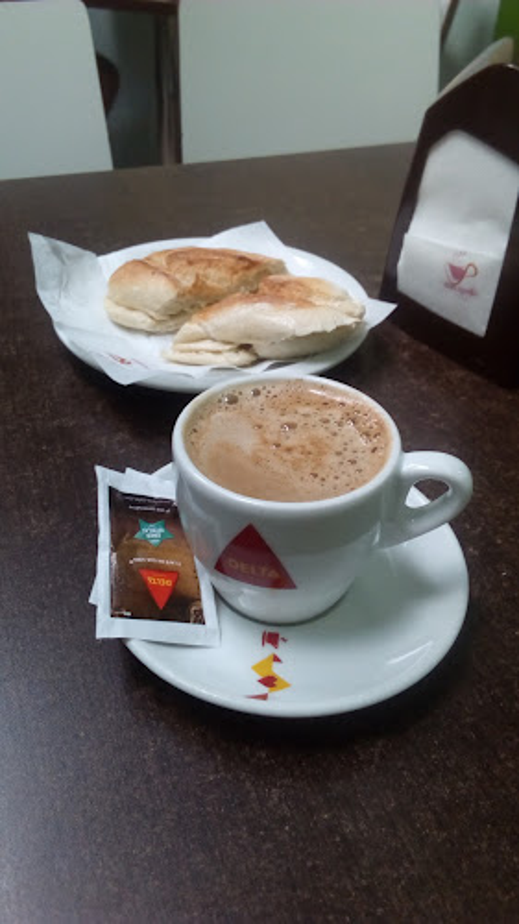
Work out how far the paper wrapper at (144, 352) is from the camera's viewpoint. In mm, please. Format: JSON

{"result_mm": 707}

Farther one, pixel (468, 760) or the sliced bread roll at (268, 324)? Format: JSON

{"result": "sliced bread roll at (268, 324)"}

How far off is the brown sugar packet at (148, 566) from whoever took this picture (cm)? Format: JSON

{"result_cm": 51.8}

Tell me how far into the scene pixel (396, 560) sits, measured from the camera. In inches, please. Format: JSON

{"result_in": 21.0}

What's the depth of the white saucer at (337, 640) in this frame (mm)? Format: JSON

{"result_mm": 497}

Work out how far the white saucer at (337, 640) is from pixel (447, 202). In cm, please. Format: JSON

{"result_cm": 29.0}

